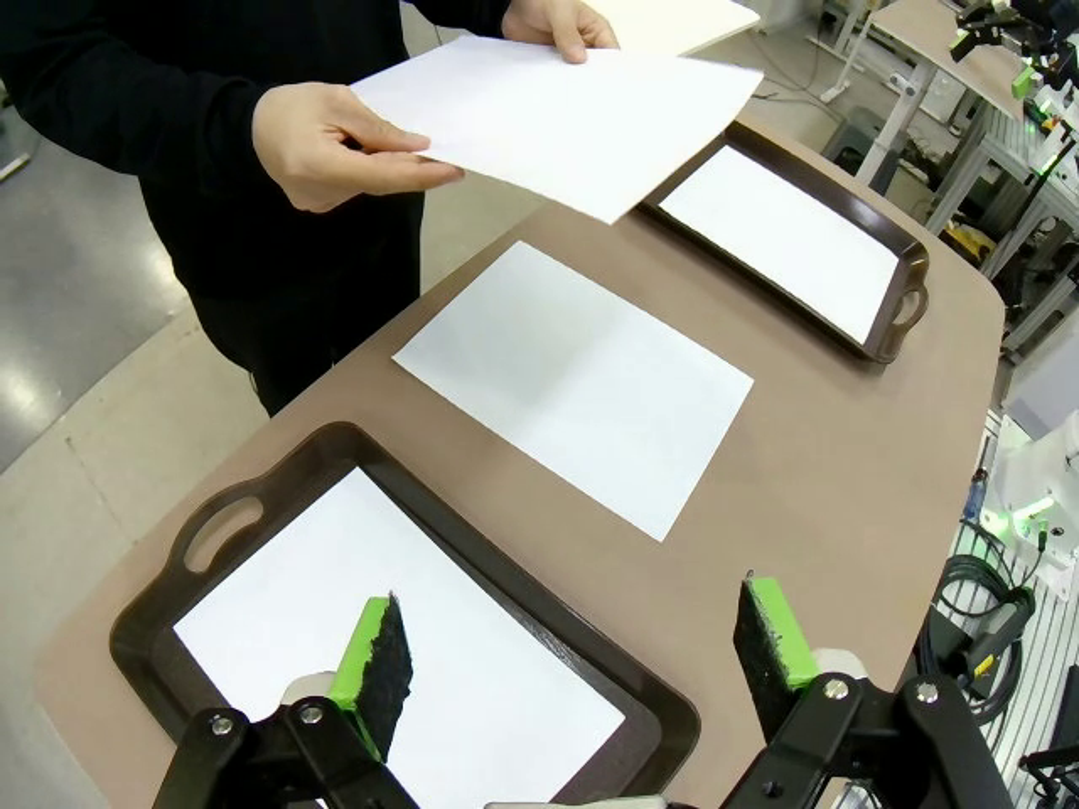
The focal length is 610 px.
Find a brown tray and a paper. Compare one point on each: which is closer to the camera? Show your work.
Brown tray: at (904, 304), depth ≈ 68.6 cm
Paper: at (604, 395), depth ≈ 57.0 cm
Depths: 57.0 < 68.6
Closer: paper
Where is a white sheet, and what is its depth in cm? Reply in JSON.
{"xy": [735, 203], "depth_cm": 73.3}
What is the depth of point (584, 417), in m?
0.556
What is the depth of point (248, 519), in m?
0.464
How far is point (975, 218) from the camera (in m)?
2.045
